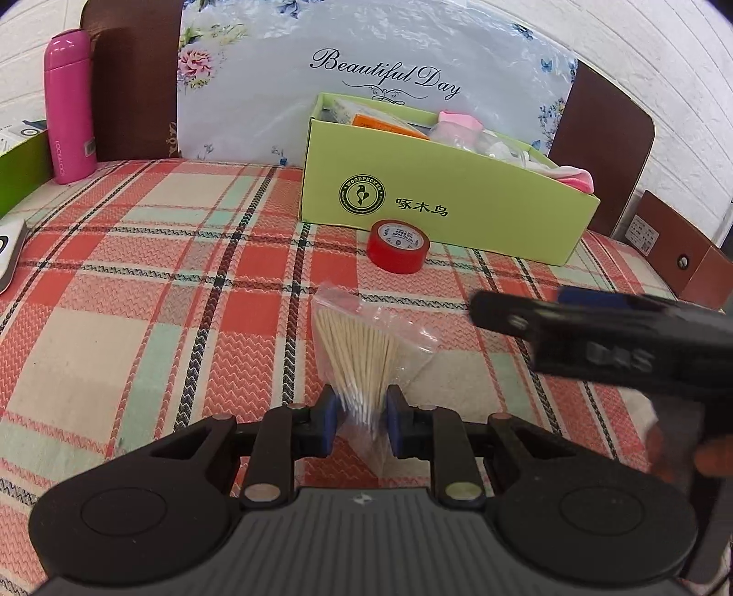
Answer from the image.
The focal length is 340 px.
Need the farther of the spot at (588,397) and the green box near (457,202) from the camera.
the green box near (457,202)
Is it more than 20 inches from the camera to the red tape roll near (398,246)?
no
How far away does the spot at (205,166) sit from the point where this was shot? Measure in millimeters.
330 millimeters
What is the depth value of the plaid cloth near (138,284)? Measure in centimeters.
18.7 centimeters
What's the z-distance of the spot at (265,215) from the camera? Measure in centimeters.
26.8 centimeters
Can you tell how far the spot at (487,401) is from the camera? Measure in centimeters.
18.2 centimeters
